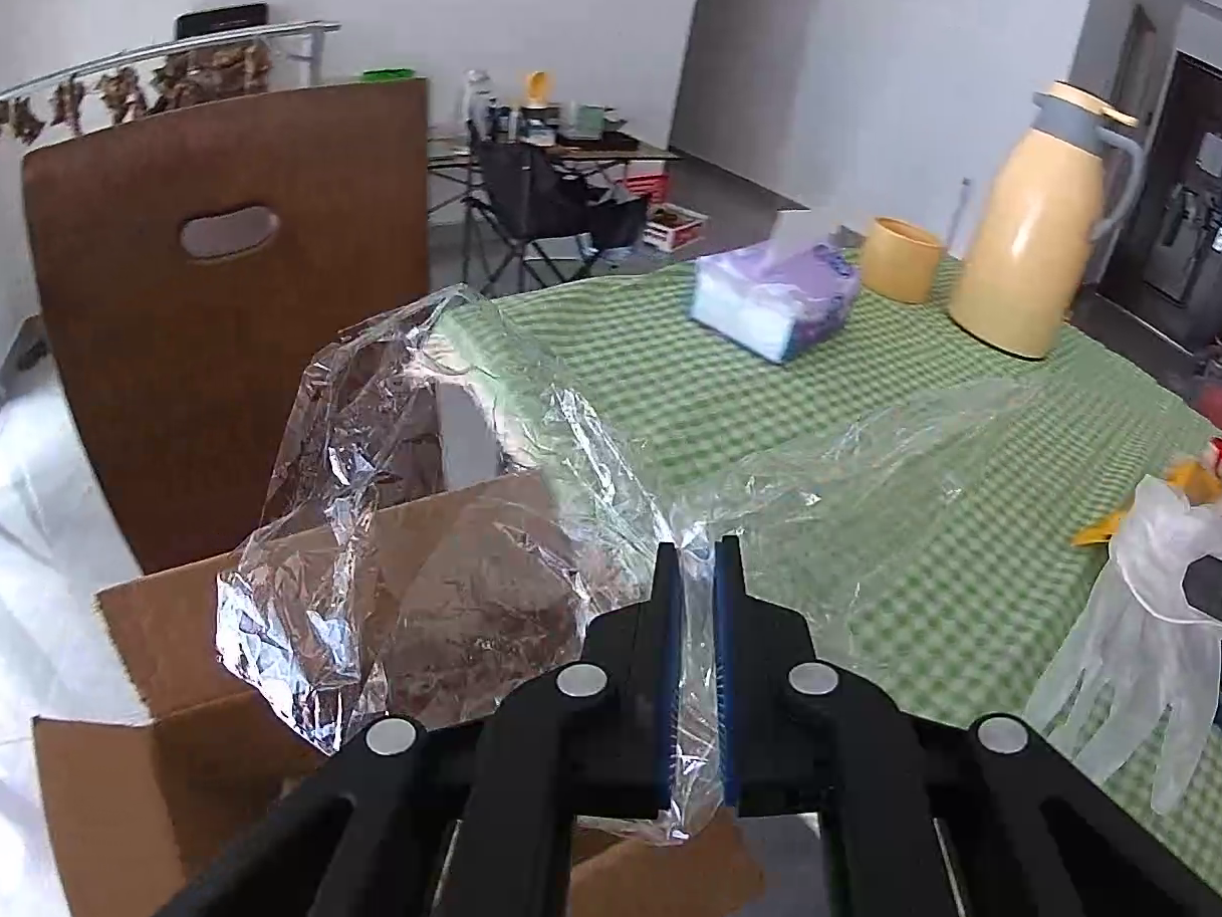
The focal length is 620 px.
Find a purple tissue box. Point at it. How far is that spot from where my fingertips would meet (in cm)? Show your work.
Where the fingertips would meet: at (692, 567), depth ≈ 13.1 cm
Purple tissue box: at (781, 308), depth ≈ 47.3 cm
Forward = object depth - fingertip depth = 47.3 - 13.1 = 34.2 cm
Right of the fingertips ≈ 6.8 cm
Down from the fingertips ≈ -11.0 cm
Straight-line distance = √(forward² + right² + down²) = √(34.2² + 6.8² + (-11.0)²) = 36.6 cm
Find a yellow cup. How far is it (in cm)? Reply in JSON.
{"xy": [899, 258], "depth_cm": 66.2}
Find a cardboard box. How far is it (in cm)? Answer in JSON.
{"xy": [229, 766], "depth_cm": 25.7}
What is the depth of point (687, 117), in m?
4.070
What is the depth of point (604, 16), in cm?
220.4
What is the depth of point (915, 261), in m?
0.660
